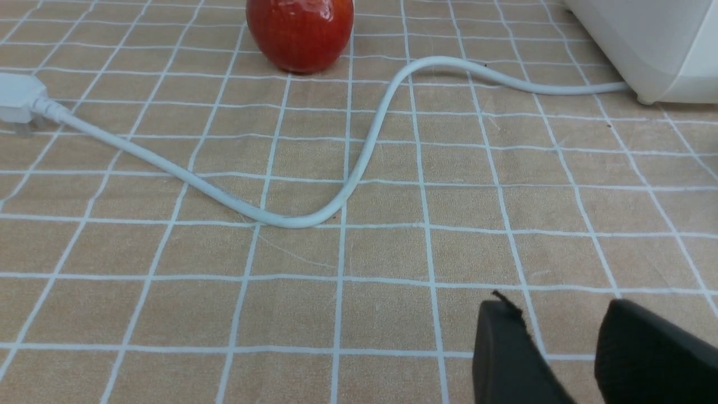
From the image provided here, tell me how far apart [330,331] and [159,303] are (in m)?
0.08

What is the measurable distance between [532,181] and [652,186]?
7.9cm

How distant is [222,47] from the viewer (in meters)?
0.42

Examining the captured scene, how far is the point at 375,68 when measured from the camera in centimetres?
41.3

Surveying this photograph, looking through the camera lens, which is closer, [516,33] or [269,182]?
[269,182]

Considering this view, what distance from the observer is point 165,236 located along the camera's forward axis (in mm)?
270

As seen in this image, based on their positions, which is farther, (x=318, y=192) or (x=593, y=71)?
(x=593, y=71)

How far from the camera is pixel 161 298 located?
242 millimetres

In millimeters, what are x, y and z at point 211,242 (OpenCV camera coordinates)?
(-80, 18, 268)

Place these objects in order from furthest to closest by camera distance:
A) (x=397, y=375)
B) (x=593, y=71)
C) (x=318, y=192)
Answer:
(x=593, y=71), (x=318, y=192), (x=397, y=375)

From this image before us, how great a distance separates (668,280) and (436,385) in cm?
14.7

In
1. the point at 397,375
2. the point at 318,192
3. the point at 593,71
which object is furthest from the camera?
the point at 593,71

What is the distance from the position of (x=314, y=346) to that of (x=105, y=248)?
122 mm

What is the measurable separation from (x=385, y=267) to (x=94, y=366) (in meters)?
0.14

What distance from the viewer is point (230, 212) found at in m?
0.28

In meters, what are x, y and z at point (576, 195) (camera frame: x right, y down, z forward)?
(0.133, -0.008, 0.316)

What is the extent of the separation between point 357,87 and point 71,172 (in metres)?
0.20

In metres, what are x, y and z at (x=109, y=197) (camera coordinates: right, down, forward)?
(-0.143, -0.006, 0.288)

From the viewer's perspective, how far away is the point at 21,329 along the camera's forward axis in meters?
0.23

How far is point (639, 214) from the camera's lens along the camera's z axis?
1.009 feet

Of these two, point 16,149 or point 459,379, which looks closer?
point 459,379

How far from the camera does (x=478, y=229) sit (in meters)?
0.29

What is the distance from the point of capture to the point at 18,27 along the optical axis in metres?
0.43
